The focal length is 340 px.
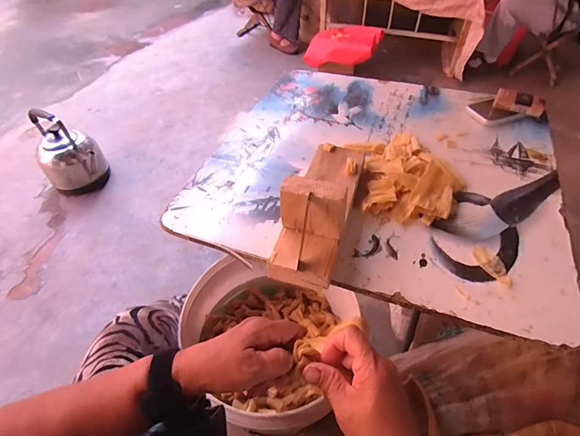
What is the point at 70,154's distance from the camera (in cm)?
124.6

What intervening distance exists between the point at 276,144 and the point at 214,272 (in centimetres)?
27.8

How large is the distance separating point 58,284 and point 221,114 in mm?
1081

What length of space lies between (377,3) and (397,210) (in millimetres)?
1751

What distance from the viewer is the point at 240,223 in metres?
0.544

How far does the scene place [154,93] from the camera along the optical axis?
1.945 meters

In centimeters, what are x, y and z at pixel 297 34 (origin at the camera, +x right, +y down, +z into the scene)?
(4.5, -118.0, 219.2)

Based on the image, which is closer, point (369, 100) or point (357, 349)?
point (357, 349)

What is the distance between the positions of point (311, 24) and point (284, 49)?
0.232 m

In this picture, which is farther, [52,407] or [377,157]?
[377,157]

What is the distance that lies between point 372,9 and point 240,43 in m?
0.926

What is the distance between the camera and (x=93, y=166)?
1292 millimetres

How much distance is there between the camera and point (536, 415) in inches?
23.26

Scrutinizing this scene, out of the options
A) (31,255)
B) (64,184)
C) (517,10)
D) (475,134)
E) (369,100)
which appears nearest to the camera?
(475,134)

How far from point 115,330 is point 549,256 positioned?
0.636 metres

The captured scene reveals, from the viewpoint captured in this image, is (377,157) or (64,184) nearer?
(377,157)

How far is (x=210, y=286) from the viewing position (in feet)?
2.133

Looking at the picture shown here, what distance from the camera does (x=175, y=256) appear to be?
3.672 ft

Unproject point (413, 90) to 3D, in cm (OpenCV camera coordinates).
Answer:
(29.0, -29.7, 79.7)

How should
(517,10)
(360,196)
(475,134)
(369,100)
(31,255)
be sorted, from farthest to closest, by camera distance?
(517,10)
(31,255)
(369,100)
(475,134)
(360,196)

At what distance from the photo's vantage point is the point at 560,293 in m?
0.434

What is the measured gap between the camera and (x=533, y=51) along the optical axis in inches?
70.44

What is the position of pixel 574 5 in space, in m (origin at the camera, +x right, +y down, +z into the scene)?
(1.293, -0.965, 1.545)
